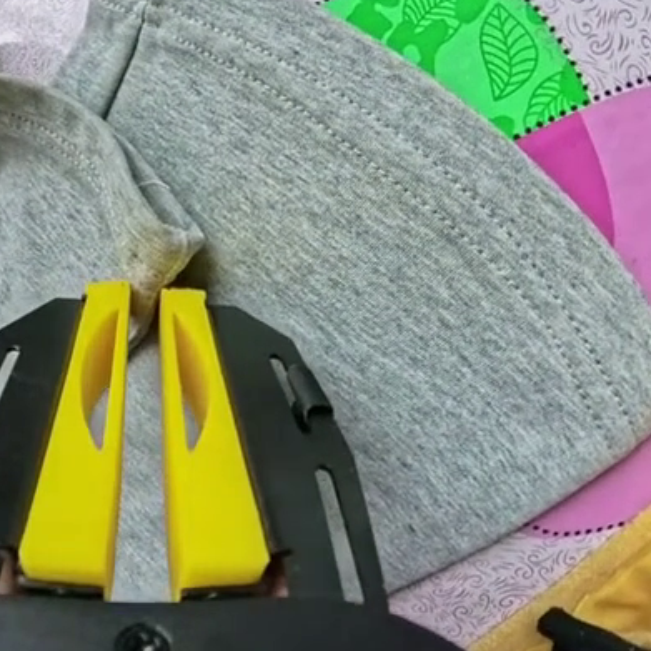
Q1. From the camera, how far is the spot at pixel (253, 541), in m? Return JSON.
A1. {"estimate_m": 0.066}

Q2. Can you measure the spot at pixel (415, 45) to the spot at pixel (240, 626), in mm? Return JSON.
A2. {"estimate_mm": 127}

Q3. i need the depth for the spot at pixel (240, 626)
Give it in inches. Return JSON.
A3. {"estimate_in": 2.0}

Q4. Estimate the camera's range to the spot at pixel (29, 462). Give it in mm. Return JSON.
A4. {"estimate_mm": 62}

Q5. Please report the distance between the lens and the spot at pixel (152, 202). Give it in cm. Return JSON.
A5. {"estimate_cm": 13.4}

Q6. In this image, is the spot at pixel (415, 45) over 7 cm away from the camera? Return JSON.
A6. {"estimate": true}

